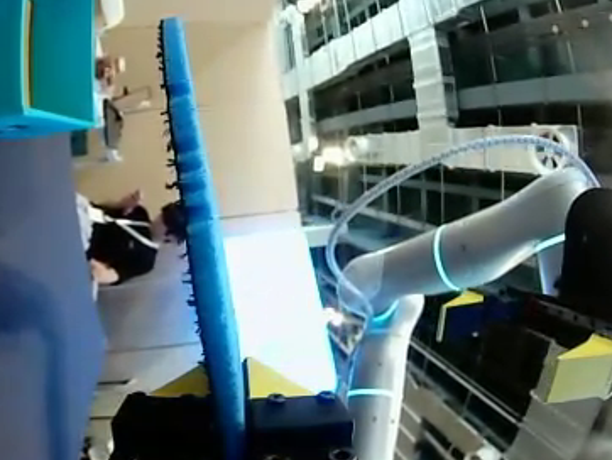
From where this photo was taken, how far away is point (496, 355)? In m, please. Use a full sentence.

From where the picture was taken, point (496, 355) is about 4.53 metres away.

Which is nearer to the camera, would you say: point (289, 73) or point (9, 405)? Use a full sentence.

Of the two, point (289, 73) and point (9, 405), the one nearest the camera is point (9, 405).

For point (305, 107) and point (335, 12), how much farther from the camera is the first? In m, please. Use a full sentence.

The depth of point (305, 107) minus the depth of point (335, 12) comes out to 1.19 metres.

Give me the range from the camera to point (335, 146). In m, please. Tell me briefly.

Point (335, 146) has a depth from the camera of 6.63 metres.

